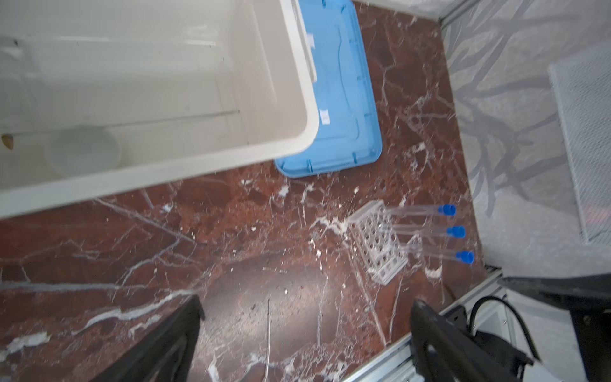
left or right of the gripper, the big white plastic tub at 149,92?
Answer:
Left
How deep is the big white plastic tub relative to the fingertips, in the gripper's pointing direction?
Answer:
About 26.4 centimeters
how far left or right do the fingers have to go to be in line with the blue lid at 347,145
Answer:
Right by 9.1 centimeters
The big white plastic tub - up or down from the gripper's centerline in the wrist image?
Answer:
Up
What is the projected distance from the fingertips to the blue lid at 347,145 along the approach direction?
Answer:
About 36.2 centimeters
